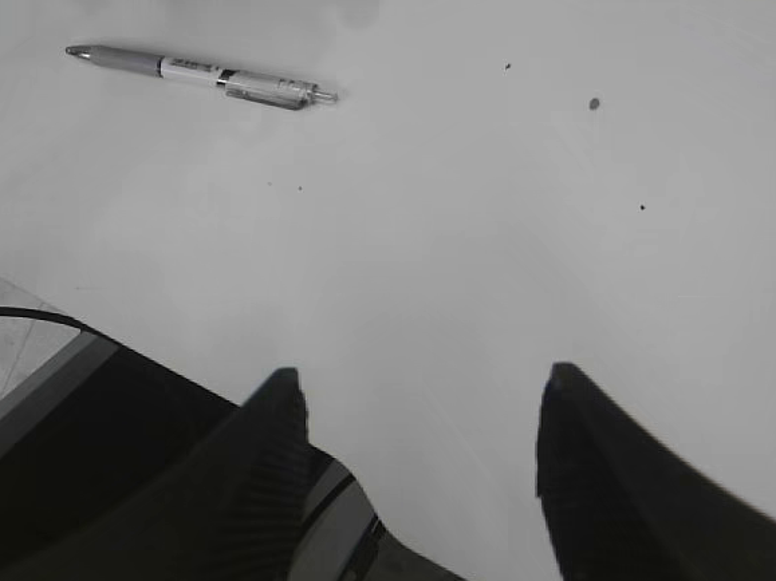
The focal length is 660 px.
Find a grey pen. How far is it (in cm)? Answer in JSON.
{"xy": [256, 87], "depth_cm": 35.9}
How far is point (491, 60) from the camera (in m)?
0.355
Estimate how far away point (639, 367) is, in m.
0.351
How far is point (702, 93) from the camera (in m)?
0.349
